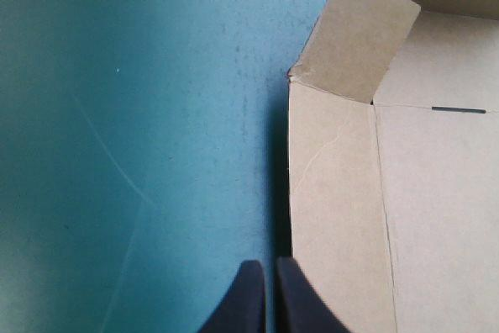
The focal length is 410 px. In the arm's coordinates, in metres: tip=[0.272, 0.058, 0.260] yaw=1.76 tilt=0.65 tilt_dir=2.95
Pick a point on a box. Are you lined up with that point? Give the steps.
Box: at (438, 252)
Where the gripper would land if lowered straight down: (198, 285)
Error right in the image ~ 0.202 m
Error up in the image ~ 0.021 m
Image right, in the arm's axes = (cos(yaw), sin(yaw)) = (cos(1.76), sin(1.76)) = (-0.188, 0.982)
Image up, in the arm's axes = (-sin(yaw), cos(yaw)) = (-0.982, -0.188)
Move = error right * image right + error up * image up = 0.202 * (-0.188, 0.982) + 0.021 * (-0.982, -0.188) = (-0.059, 0.194) m
Goal = tip + move = (0.272, 0.058) + (-0.059, 0.194) = (0.213, 0.252) m
Distance to move = sqrt((-0.059)**2 + 0.194**2) = 0.203 m
Lined up (within 0.02 m)? 0.203 >= 0.02, so no
